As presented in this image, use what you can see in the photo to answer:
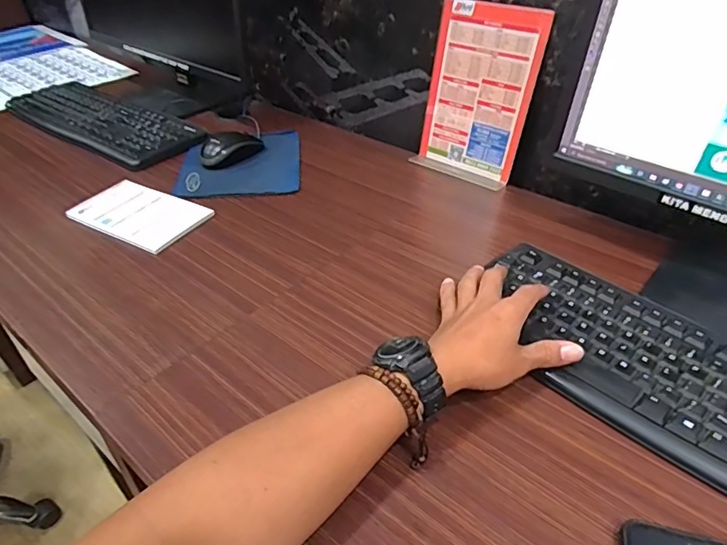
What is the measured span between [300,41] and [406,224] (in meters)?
0.456

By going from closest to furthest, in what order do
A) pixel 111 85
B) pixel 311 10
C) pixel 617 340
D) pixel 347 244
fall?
1. pixel 617 340
2. pixel 347 244
3. pixel 311 10
4. pixel 111 85

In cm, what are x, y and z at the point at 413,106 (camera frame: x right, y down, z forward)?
(7.4, -25.4, 81.6)

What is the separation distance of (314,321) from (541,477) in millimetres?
251

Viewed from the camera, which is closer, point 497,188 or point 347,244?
point 347,244

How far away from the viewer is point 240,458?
299mm

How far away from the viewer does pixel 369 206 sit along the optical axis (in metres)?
0.697

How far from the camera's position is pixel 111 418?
1.358 ft

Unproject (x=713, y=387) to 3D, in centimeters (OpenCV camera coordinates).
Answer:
(28.3, 9.5, 42.1)

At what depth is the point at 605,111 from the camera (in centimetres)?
55.3

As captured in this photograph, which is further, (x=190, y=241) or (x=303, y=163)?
(x=303, y=163)

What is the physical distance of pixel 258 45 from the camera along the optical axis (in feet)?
3.297

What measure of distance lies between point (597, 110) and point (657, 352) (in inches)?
10.19

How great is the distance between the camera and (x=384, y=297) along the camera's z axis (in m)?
0.547

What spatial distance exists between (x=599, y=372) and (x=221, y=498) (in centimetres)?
32.6

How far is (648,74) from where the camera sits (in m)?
0.515

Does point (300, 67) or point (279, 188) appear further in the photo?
point (300, 67)

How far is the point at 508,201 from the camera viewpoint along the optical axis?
726mm

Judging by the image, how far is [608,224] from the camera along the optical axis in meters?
0.673

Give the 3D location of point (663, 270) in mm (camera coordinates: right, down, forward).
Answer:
(325, 0, 573)

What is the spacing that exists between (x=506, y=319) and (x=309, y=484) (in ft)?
0.703

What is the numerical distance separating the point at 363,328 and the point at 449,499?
0.646 feet

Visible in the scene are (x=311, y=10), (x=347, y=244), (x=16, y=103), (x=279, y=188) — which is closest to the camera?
(x=347, y=244)
